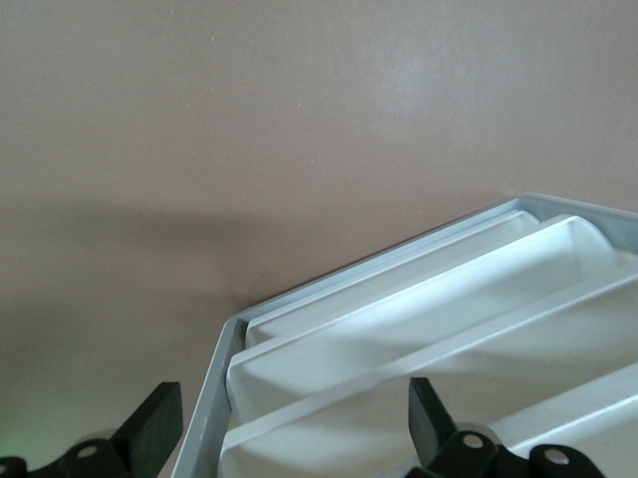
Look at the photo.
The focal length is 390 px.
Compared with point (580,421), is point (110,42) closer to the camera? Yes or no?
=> No.
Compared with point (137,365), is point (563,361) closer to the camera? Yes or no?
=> Yes.
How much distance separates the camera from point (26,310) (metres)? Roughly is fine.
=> Estimated at 0.34 m.
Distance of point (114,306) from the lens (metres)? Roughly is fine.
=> Its depth is about 0.34 m.
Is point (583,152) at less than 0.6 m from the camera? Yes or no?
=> Yes.
